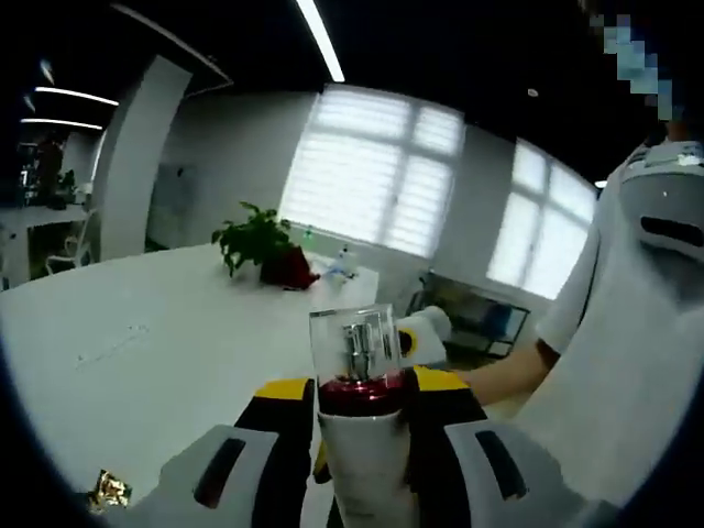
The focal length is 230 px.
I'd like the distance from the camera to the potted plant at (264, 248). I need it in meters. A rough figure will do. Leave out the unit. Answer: 0.95
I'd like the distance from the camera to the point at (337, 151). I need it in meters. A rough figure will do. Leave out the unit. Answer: 2.40
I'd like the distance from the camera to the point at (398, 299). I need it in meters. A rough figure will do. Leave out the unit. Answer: 2.57
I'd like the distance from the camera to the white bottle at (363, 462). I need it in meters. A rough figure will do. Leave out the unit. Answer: 0.08
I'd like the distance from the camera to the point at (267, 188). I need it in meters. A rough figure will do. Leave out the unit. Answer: 2.47
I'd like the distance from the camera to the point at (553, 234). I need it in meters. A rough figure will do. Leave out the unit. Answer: 2.22
